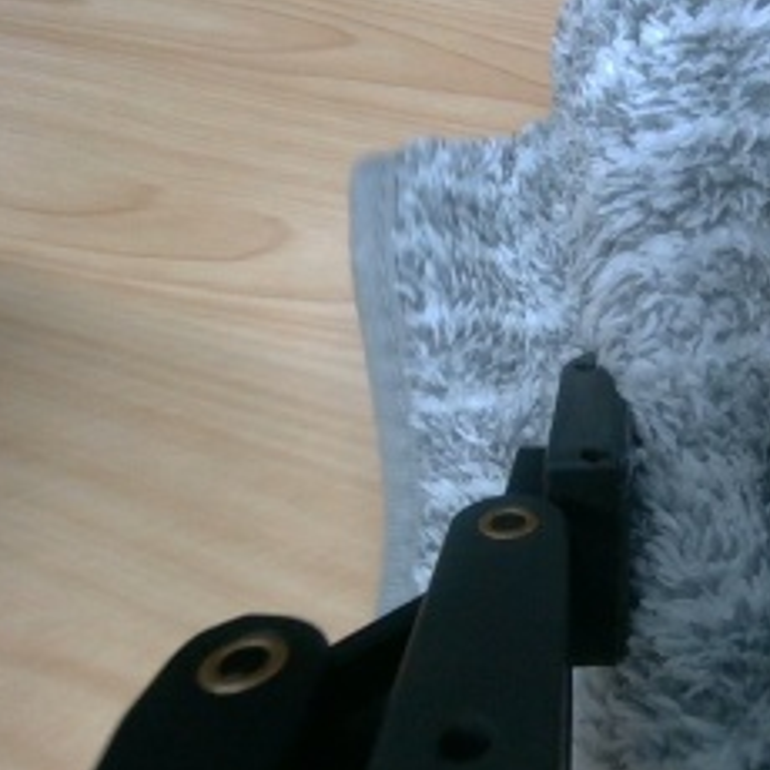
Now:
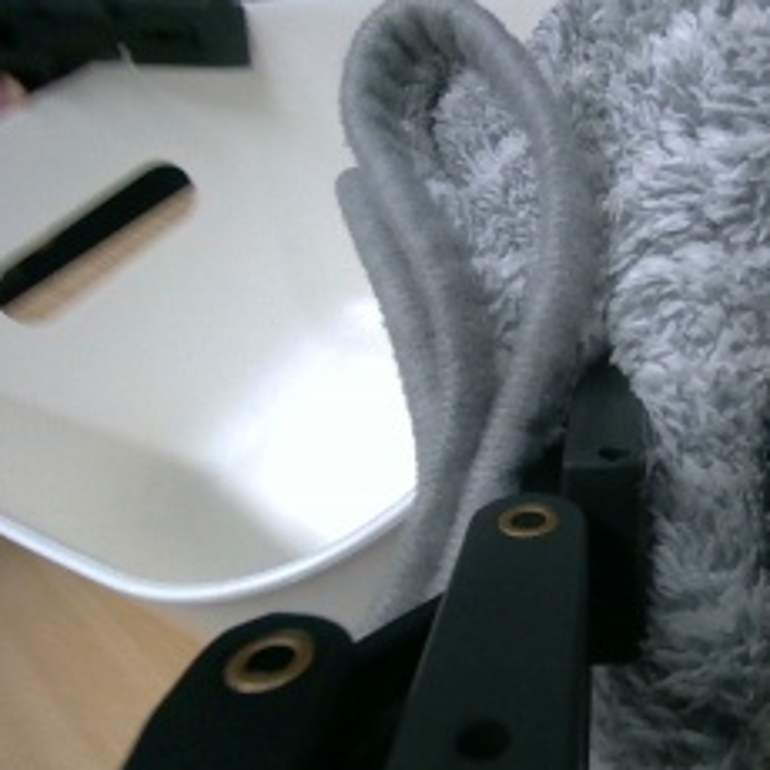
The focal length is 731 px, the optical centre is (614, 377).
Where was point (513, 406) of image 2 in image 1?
moved
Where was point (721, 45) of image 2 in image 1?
moved
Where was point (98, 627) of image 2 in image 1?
out of view
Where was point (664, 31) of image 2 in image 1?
moved
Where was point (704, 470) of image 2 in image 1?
moved
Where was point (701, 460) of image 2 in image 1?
moved
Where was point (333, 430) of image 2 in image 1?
out of view
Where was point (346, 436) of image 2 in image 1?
out of view
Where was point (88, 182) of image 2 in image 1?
out of view
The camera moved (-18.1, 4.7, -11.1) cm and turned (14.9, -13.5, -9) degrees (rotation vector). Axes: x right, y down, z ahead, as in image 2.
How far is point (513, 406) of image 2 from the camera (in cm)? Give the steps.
Match in image 1: it moved, so can't triangulate
Depth: about 9.4 cm
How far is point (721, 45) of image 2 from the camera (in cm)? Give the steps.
Match in image 1: it moved, so can't triangulate
Depth: about 9.2 cm
